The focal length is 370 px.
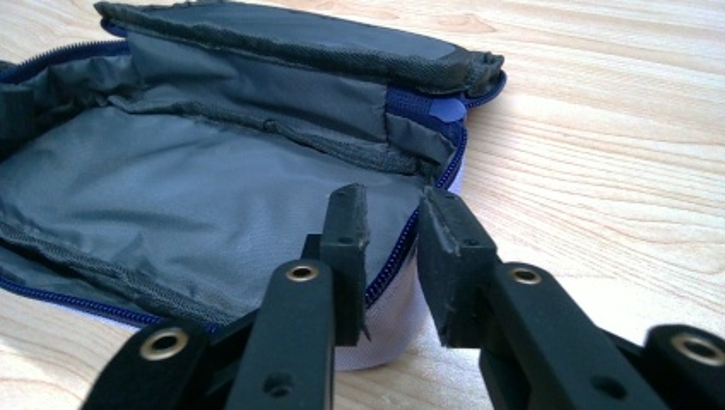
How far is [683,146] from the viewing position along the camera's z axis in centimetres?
17.3

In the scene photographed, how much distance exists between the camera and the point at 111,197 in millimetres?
164

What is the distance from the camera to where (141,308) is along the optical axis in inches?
4.67

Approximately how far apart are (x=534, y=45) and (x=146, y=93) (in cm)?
23.2

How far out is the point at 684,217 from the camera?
150 mm

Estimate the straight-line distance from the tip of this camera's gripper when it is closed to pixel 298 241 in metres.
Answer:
0.04

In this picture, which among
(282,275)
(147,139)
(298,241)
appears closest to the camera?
(282,275)

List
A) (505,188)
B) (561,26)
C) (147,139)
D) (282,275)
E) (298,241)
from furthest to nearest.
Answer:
(561,26) → (147,139) → (505,188) → (298,241) → (282,275)

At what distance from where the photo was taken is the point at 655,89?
19.8cm

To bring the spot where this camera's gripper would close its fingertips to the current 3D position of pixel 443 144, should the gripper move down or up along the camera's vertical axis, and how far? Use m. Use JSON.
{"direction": "up", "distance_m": 0.028}

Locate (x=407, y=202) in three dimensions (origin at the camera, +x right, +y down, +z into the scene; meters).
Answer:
(0.018, -0.001, 0.147)

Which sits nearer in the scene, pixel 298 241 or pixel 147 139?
pixel 298 241

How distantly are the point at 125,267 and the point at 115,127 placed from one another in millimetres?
102

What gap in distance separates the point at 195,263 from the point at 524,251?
0.403 feet

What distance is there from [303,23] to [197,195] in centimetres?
11.4

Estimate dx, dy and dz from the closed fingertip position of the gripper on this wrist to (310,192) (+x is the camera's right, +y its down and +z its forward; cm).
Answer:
(-3.1, -1.2, 4.7)

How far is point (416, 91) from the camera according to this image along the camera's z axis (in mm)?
131

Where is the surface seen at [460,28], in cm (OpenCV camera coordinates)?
(6.6, -11.8, 24.8)

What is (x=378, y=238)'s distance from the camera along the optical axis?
0.13m

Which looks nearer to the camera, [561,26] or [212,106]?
[212,106]

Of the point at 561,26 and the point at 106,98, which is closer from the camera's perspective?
the point at 106,98

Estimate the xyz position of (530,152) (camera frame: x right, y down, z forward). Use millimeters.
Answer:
(80, -25, 176)

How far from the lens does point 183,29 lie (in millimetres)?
179

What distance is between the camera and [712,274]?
0.443 ft

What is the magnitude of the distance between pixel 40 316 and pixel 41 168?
0.251 feet

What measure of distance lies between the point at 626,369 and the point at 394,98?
0.11 meters

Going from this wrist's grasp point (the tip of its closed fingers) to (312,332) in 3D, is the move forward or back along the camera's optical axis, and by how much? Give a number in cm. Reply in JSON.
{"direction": "back", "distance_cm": 5.6}
